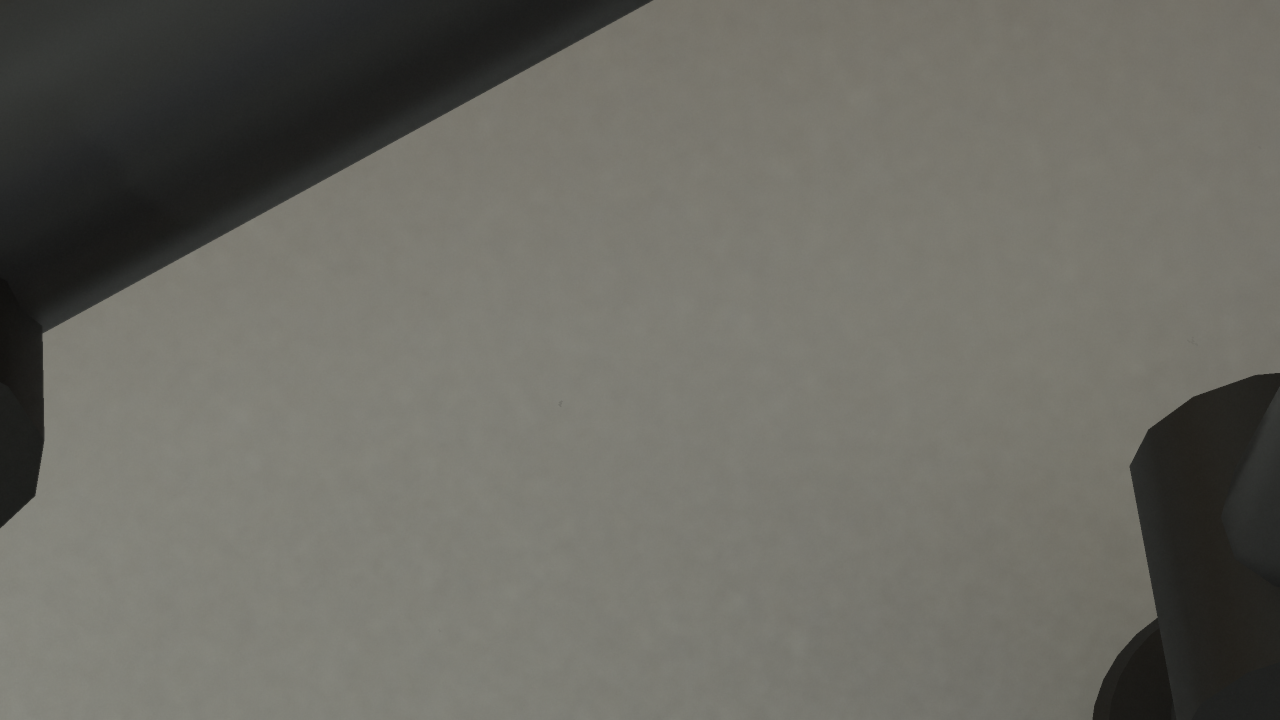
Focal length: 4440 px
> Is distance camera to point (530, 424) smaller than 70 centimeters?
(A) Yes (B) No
B
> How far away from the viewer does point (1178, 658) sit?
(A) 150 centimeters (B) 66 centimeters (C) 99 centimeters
C
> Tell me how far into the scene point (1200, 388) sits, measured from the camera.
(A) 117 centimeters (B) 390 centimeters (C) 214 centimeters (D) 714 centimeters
A
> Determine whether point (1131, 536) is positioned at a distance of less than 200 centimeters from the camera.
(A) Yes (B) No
A
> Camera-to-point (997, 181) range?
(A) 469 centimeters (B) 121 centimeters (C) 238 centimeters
B
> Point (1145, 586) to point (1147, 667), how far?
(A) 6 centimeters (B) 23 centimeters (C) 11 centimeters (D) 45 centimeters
A
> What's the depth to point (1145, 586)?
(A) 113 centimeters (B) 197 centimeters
A
